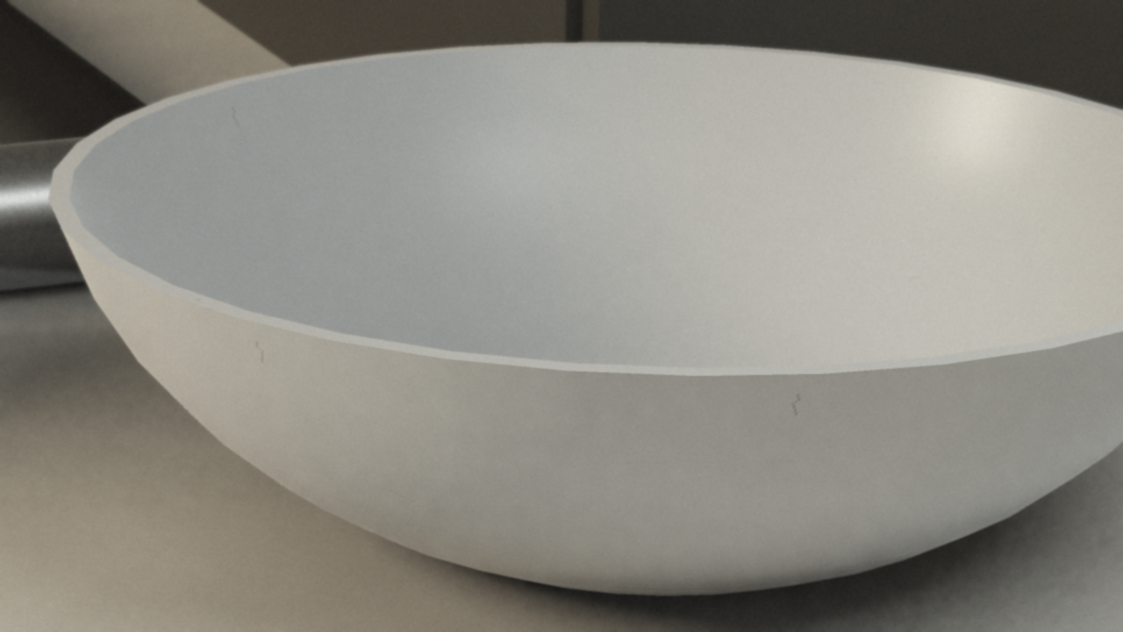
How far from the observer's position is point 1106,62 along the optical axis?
0.619 metres

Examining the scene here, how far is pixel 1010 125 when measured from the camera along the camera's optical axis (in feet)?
1.694

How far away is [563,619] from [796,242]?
0.400ft

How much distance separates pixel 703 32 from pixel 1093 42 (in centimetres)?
8.7

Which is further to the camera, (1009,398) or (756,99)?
(756,99)

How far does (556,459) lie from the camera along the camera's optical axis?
0.385 meters

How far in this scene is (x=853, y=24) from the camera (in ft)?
1.948

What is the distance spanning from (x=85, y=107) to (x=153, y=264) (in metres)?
0.130

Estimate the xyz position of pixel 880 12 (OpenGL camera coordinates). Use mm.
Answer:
(62, 59, -595)

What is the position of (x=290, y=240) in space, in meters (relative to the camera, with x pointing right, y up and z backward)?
(-0.045, 0.012, -0.507)

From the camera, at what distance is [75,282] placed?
56.4 centimetres

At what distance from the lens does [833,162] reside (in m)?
0.532

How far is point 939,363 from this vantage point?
1.243 ft

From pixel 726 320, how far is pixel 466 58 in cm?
6.5

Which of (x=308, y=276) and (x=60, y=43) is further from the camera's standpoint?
(x=60, y=43)

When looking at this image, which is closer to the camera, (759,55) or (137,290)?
(137,290)

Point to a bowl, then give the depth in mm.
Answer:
(625, 267), 530 mm

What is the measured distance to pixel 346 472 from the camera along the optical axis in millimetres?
404
